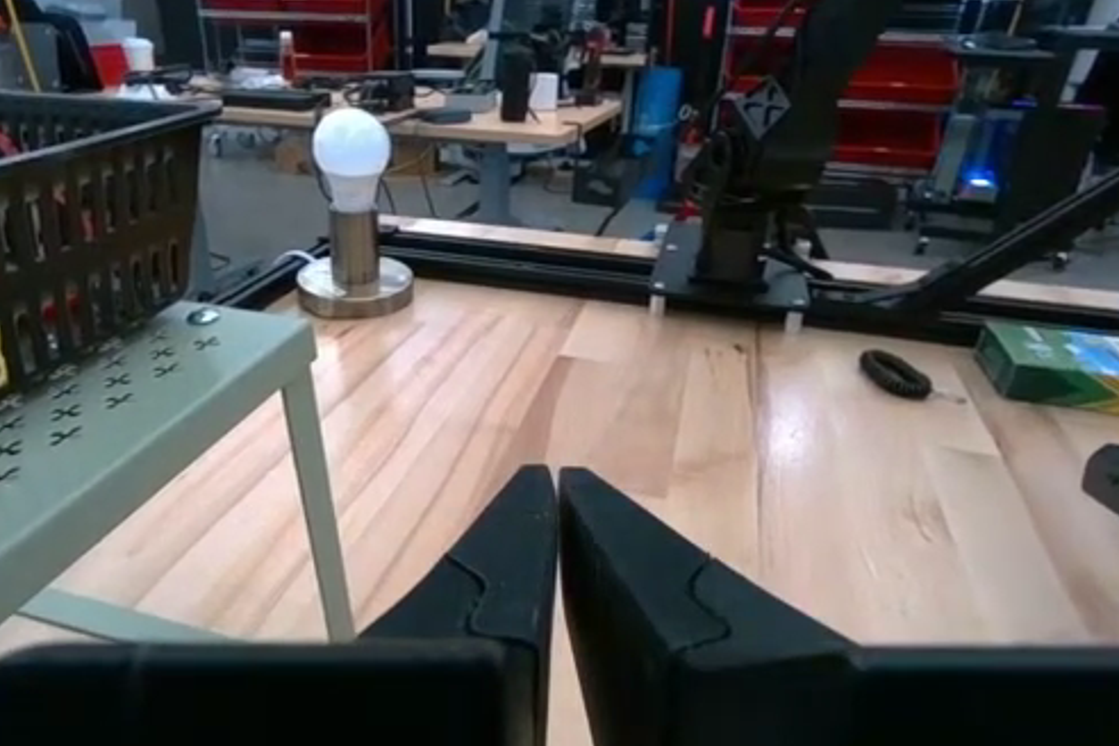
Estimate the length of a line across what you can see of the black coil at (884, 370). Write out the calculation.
Physical span ≈ 5.1 cm
Edges: (859, 358), (928, 392)
Span in the image = sqrt((928 - 859)^2 + (392 - 358)^2) = 77 px
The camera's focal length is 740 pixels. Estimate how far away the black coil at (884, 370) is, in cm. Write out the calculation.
Depth = focal length * physical span / span in the image = 740 * 5.1 / 77 = 49.0 cm
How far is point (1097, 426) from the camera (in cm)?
45.8
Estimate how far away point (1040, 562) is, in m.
0.345
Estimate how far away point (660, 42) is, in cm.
376.6
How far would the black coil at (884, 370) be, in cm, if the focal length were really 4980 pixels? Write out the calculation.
Depth = focal length * physical span / span in the image = 4980 * 5.1 / 77 = 329.8 cm
